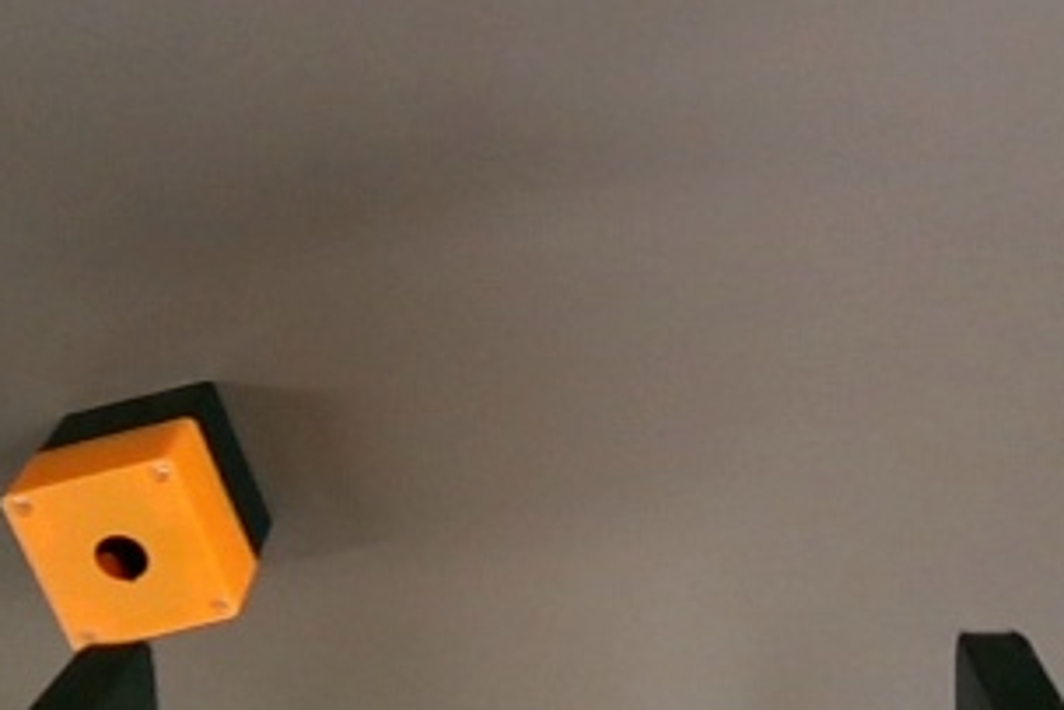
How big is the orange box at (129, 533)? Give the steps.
True size: about 8.1 cm
Edges: (35, 575), (228, 491)
Size in pixels = sqrt((228 - 35)^2 + (575 - 491)^2) = 210 px
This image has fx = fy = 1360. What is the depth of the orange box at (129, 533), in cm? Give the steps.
Depth = focal length * true size / size in pixels = 1360 * 8.1 / 210 = 52.5 cm
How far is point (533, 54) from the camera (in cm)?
53.8
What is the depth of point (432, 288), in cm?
57.2
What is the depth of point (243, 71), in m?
0.537
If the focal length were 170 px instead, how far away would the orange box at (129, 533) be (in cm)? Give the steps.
Depth = focal length * true size / size in pixels = 170 * 8.1 / 210 = 6.6 cm
